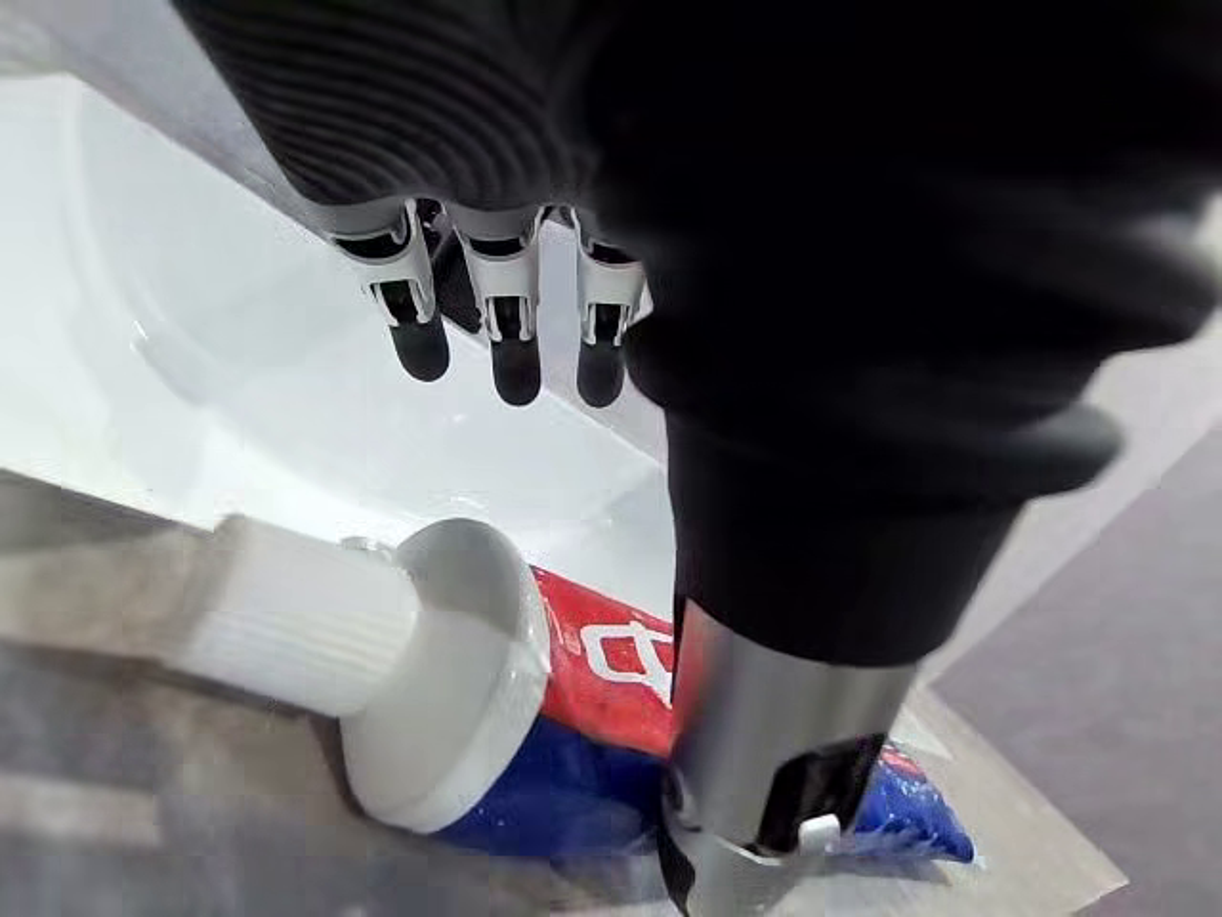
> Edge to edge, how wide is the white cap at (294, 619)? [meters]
Approx. 0.033 m.
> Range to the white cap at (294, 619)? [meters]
Approx. 0.085 m.
